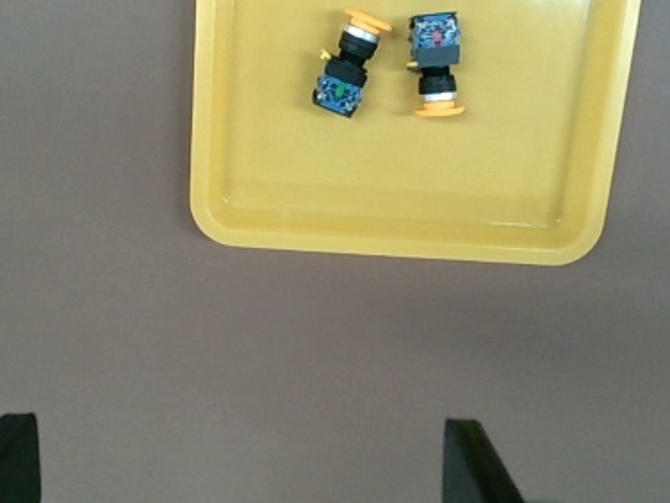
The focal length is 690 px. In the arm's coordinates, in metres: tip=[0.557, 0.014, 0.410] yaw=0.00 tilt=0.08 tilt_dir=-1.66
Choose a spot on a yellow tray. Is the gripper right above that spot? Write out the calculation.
Yellow tray: pixel (273, 147)
Where the gripper would land: (278, 157)
Error right in the picture: about -0.004 m
Error up in the picture: about 0.009 m
Picture right, in the arm's axes = (cos(yaw), sin(yaw)) = (cos(0.00), sin(0.00)) = (1.000, 0.000)
Picture up, in the arm's axes = (-sin(yaw), cos(yaw)) = (0.000, 1.000)
Move = error right * picture right + error up * picture up = -0.004 * (1.000, 0.000) + 0.009 * (0.000, 1.000) = (-0.004, 0.009) m
Goal = tip + move = (0.557, 0.014) + (-0.004, 0.009) = (0.553, 0.023) m
Distance to move = sqrt((-0.004)^2 + 0.009^2) = 0.010 m
Lined up (within 0.02 m)? 0.010 < 0.02, so yes
